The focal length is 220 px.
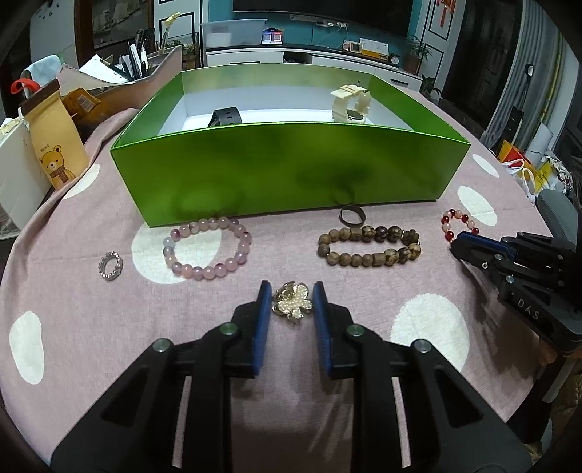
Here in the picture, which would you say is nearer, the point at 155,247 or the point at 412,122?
the point at 155,247

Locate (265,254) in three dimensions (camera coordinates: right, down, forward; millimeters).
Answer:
(-17, 16, 146)

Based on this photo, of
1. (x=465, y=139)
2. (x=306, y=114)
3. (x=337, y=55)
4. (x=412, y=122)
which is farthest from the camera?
(x=337, y=55)

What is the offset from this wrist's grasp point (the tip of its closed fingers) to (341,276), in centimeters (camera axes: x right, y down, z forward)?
(3.3, -0.5, 1.0)

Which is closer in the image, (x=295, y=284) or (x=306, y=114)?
(x=295, y=284)

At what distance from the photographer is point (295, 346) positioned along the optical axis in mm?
111

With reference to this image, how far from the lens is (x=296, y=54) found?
1.427 m

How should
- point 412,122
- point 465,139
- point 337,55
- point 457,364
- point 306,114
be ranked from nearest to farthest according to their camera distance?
point 457,364 → point 465,139 → point 412,122 → point 306,114 → point 337,55

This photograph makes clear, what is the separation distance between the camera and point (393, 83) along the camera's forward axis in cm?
164.1

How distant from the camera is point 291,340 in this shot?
0.372 ft

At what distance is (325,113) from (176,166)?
252mm

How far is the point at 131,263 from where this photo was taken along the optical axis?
0.425 ft

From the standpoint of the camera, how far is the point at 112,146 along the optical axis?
0.305 feet

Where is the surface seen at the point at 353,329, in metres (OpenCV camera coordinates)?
(0.024, 0.038, 0.078)

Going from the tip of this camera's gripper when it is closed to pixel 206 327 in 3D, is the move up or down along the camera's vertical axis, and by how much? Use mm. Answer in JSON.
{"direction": "down", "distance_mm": 20}

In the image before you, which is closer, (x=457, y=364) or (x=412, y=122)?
(x=457, y=364)

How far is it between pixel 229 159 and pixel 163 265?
0.273 feet

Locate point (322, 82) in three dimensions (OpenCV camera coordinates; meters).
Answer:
(0.044, -0.210, 0.264)

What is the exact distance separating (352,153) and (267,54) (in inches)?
69.88

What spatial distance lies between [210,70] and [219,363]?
306 millimetres

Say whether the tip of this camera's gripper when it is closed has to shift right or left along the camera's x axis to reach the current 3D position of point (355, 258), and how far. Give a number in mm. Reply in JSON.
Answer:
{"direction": "right", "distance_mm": 42}

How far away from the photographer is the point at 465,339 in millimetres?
112

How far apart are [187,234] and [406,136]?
0.549 ft

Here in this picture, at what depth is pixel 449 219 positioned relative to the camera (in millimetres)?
179

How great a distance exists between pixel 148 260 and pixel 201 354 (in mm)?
101

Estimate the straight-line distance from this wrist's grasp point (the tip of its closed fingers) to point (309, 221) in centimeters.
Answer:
5.7

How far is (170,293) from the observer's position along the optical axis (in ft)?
0.398
